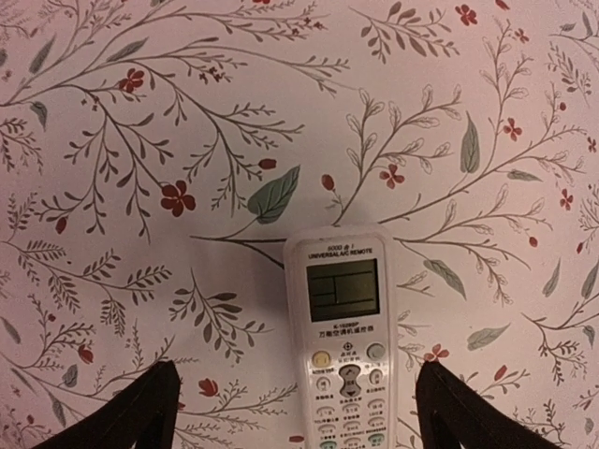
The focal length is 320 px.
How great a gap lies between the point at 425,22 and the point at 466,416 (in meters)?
0.19

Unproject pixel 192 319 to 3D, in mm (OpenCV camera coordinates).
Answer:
(-55, 52, 156)

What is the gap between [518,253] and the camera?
157 millimetres

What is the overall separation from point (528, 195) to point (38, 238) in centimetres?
30.1

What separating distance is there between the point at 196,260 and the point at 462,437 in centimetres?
13.7

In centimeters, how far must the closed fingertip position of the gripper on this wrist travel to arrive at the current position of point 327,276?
5.2

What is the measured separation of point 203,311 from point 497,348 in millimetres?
173

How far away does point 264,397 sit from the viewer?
157 mm

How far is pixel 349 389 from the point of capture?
13.4 cm

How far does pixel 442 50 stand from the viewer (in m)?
0.15

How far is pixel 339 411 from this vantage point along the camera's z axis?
135 millimetres

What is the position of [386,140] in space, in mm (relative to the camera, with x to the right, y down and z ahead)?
(46, -40, 156)

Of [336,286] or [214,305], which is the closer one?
[336,286]

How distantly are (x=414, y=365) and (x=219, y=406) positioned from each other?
112mm

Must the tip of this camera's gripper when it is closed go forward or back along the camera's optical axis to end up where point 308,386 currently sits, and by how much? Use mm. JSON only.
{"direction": "forward", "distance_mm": 43}

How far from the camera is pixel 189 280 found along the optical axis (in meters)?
0.16

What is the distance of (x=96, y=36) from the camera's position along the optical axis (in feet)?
0.50

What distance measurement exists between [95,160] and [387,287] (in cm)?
16.8

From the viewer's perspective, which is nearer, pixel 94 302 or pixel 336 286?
pixel 336 286

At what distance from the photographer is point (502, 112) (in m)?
0.16

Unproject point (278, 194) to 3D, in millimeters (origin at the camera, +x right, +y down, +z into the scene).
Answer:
(-9, -13, 156)

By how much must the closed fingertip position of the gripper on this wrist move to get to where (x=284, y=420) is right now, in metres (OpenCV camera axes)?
(-0.007, 0.061, 0.064)

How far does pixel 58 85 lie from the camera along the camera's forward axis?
154 mm

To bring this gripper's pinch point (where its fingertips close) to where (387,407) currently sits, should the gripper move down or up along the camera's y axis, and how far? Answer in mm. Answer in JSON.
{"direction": "down", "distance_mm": 41}
